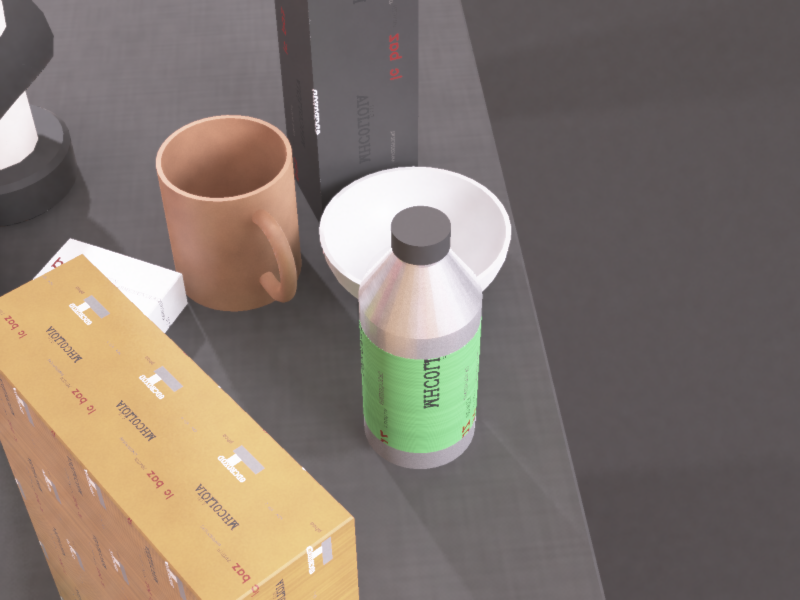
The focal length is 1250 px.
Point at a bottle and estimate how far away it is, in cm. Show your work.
Location: (420, 344)
Edge pixels: (360, 337), (479, 337)
Size in pixels = 479 − 360 = 119 px
Real size ≈ 6.3 cm
Distance = focal length × real size ÷ size in pixels = 1250 × 6.3 ÷ 119 = 66.2 cm
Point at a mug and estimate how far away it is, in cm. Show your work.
Location: (235, 227)
Edge pixels: (219, 116), (239, 310)
Size in pixels = √((239 − 219)² + (310 − 116)²) = 195 px
Real size ≈ 12.2 cm
Distance = focal length × real size ÷ size in pixels = 1250 × 12.2 ÷ 195 = 78.2 cm
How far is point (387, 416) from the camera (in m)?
0.683
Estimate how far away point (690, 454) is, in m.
1.497
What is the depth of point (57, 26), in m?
1.023
